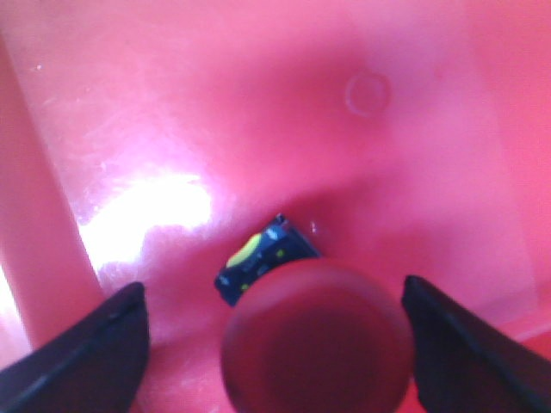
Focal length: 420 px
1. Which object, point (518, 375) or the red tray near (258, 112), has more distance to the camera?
The red tray near (258, 112).
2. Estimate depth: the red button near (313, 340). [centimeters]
8.1 centimeters.
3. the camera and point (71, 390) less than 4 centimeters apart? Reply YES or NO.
NO.
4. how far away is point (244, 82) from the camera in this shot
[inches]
6.2 inches.
